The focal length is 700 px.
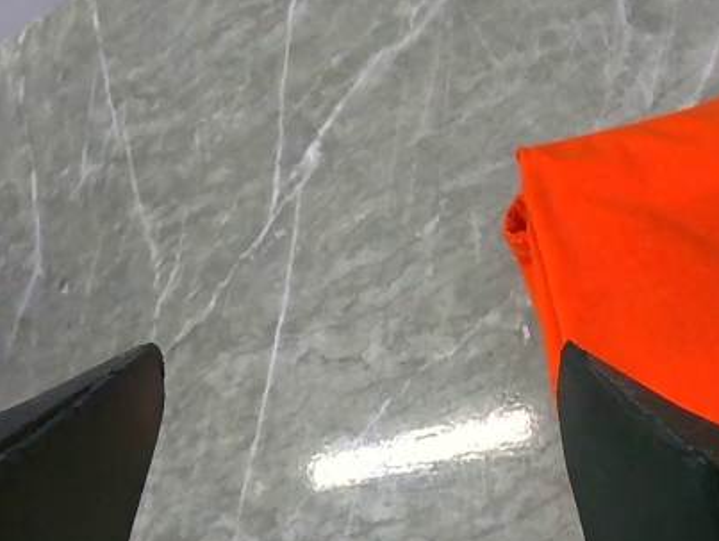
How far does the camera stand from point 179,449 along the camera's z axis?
17.61 inches

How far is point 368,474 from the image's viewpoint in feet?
1.241

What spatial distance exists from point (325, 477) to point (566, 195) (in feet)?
0.658

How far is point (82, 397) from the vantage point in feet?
0.367

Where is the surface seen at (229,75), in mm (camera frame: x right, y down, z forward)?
(-95, -141, 514)

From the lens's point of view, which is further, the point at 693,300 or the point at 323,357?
the point at 323,357

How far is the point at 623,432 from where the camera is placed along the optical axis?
4.13 inches

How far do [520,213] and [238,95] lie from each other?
9.62 inches

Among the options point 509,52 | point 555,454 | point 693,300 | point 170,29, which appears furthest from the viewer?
point 170,29

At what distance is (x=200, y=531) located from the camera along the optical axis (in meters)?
0.423

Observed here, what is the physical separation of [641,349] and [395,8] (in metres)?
0.277

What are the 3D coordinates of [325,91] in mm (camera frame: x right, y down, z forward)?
(-22, -117, 463)

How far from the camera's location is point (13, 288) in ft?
1.894

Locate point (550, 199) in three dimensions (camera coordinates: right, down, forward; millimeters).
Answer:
(90, -34, 330)

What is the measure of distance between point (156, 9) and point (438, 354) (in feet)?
1.275

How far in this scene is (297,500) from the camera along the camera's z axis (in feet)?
1.300

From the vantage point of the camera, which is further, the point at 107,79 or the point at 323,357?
the point at 107,79

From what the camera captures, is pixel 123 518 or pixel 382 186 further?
pixel 382 186

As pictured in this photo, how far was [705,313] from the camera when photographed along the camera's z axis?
28.2 centimetres

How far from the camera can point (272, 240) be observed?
1.487ft

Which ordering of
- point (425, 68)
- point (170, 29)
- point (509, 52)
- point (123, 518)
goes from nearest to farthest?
point (123, 518) < point (509, 52) < point (425, 68) < point (170, 29)

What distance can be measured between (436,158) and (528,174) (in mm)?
82

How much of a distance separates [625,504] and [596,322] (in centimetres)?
20.9
